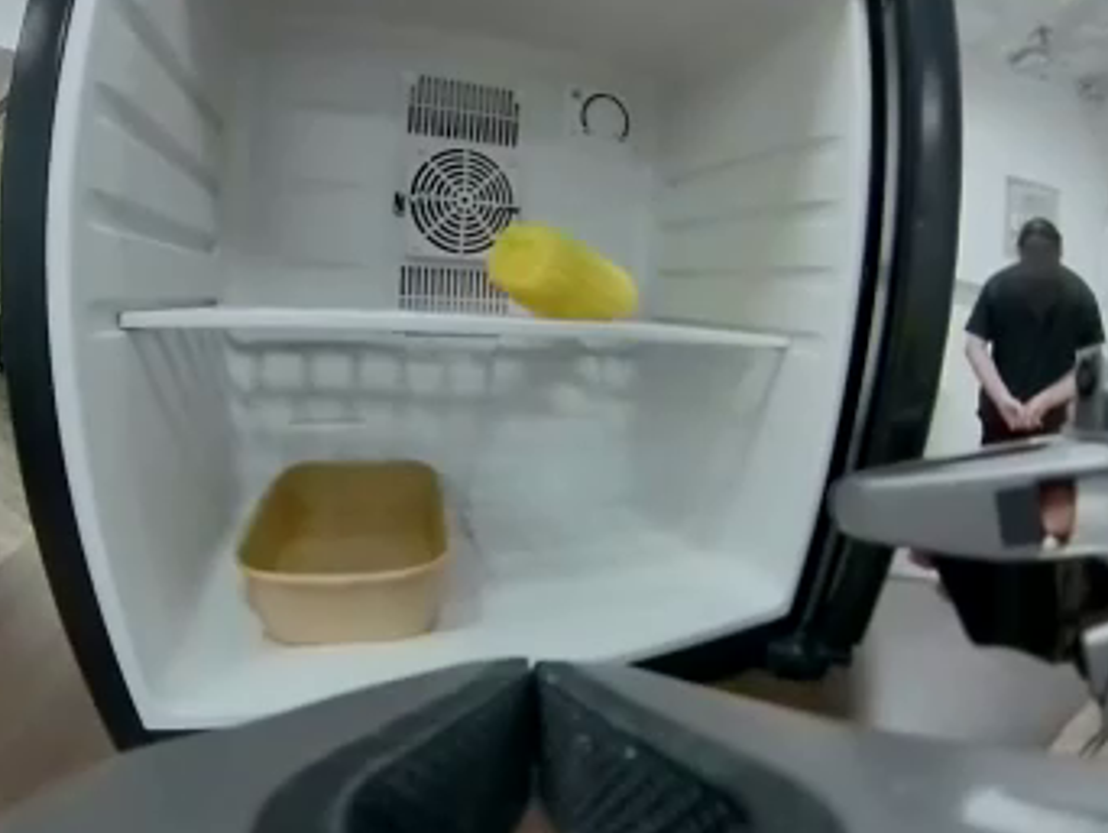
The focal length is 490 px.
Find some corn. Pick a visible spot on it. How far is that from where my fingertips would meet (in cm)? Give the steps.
Where the fingertips would meet: pixel (549, 640), depth ≈ 11.0 cm
Corn: pixel (562, 270), depth ≈ 25.1 cm
Ahead = object depth - fingertip depth = 25.1 - 11.0 = 14.1 cm
Right of the fingertips ≈ 1.6 cm
Down from the fingertips ≈ -13.0 cm
Distance = sqrt(ahead^2 + right^2 + down^2) = sqrt(14.1^2 + 1.6^2 + (-13.0)^2) = 19.2 cm
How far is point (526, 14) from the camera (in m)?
0.31
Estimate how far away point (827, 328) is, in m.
0.27
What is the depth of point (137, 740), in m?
0.18
